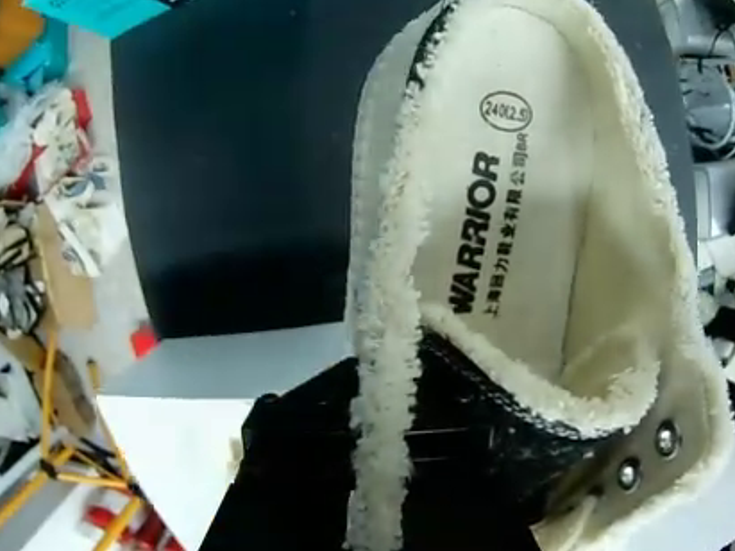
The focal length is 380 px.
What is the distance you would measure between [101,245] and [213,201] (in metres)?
1.168

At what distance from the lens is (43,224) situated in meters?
1.089

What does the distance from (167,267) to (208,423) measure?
19.7cm

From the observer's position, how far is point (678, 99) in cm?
31.1

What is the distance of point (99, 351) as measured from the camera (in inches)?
51.46

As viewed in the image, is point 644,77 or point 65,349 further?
point 65,349

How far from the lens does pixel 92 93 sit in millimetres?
1014

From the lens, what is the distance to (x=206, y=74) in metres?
0.330

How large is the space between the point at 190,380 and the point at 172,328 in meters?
0.139

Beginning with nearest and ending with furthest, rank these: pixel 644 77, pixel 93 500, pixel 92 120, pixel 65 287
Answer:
pixel 644 77 < pixel 92 120 < pixel 65 287 < pixel 93 500

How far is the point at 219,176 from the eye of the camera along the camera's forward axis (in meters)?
0.358

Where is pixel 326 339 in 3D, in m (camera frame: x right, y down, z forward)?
(-0.038, 0.060, 0.350)

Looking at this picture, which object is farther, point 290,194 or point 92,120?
point 92,120

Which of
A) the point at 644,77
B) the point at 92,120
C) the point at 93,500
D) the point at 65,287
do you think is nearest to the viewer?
the point at 644,77

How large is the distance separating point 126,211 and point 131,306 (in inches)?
43.20

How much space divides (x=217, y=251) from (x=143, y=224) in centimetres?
10.0

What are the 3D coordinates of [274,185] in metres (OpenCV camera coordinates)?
(-0.092, -0.088, 0.359)

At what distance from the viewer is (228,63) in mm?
327

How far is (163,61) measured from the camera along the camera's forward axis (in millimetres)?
326

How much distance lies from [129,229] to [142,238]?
21 mm

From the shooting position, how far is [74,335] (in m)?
1.286

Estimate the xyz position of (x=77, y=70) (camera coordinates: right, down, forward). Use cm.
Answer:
(-113.8, -75.1, 98.4)
